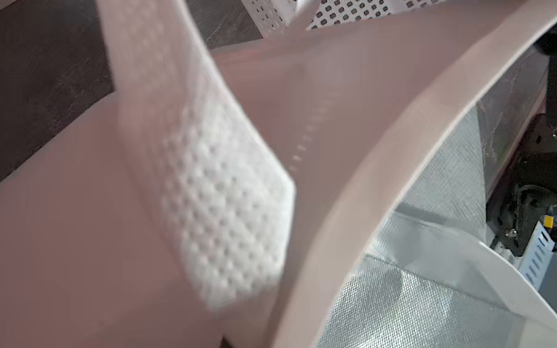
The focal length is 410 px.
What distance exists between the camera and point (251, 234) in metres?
0.075

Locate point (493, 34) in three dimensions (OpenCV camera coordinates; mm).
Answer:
(45, -27, 85)

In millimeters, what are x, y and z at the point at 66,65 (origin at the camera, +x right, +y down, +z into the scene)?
(-180, -86, 333)

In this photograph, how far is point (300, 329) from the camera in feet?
0.238

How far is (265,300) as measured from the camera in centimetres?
7.7

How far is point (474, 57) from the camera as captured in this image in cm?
8.3

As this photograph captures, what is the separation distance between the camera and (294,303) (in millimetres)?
73

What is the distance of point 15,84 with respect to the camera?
31.5cm

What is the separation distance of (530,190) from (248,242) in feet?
1.885

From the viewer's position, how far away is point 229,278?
7.5cm

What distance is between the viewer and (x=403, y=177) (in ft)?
0.251

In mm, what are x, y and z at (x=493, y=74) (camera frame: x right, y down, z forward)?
(42, -19, 82)

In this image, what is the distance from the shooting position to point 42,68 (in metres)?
0.324
